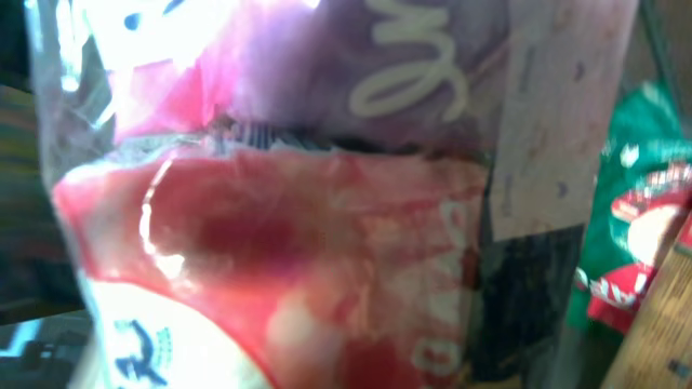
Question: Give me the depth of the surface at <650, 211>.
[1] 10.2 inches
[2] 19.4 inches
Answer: 1

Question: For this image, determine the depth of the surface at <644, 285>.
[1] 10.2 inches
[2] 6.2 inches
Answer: 1

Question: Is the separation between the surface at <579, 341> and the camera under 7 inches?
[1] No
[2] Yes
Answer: 1

